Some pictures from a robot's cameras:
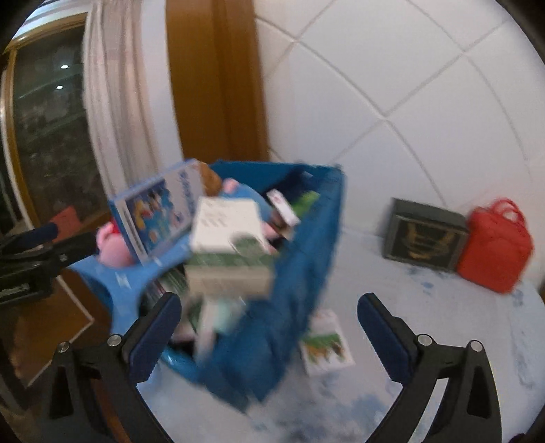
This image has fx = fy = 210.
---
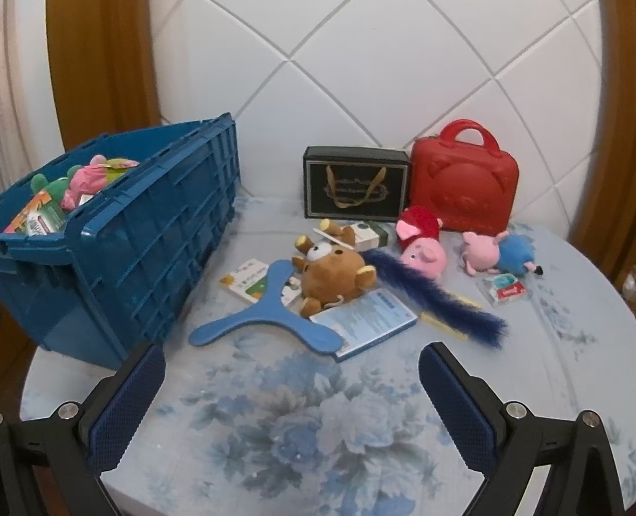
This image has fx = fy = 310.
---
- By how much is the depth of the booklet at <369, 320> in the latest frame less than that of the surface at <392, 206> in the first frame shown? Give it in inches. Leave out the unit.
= 6.2
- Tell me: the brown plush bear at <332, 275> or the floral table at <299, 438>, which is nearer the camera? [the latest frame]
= floral table
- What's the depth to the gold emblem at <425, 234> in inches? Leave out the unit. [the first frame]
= 19.9
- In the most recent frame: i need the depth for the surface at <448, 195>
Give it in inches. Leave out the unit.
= 27.9
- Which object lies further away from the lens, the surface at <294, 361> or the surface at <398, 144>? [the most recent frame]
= surface at <398, 144>
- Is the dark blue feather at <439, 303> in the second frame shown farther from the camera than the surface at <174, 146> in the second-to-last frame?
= no
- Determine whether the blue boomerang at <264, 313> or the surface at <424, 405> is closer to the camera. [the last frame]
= surface at <424, 405>
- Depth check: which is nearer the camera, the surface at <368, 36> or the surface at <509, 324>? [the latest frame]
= surface at <509, 324>
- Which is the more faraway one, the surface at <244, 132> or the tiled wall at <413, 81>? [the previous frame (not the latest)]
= surface at <244, 132>
